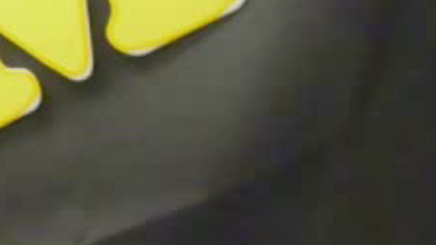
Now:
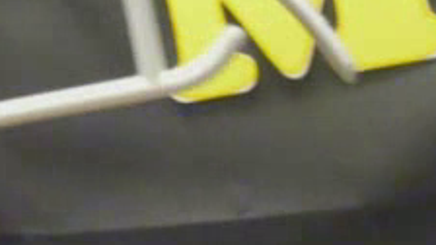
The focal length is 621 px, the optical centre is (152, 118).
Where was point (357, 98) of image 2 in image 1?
[162, 79]
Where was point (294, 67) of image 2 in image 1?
[78, 66]
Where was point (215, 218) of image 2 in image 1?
out of view
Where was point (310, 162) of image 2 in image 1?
[136, 164]
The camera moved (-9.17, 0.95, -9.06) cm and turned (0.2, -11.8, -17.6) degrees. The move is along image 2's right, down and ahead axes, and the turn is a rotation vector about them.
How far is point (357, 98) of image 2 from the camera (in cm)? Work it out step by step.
Match in image 1: (162, 79)
Lens distortion: too large to triangulate
Depth ≈ 69.8 cm
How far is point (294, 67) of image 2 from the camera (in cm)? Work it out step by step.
Match in image 1: (78, 66)
Lens distortion: too large to triangulate
Depth ≈ 71.3 cm
